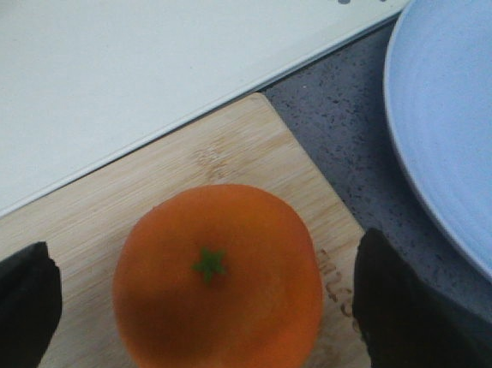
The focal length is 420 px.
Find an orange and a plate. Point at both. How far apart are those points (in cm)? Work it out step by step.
Orange: at (219, 290), depth ≈ 12.6 cm
Plate: at (437, 81), depth ≈ 23.3 cm
Difference across the image ≈ 14.9 cm
Depth difference = 23.3 − 12.6 = 10.7 cm
Total distance = √(difference across the image² + depth difference²) = √(14.9² + 10.7²) = 18.3 cm
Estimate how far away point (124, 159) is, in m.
0.206
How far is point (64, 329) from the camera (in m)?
0.176
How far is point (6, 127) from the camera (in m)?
0.228
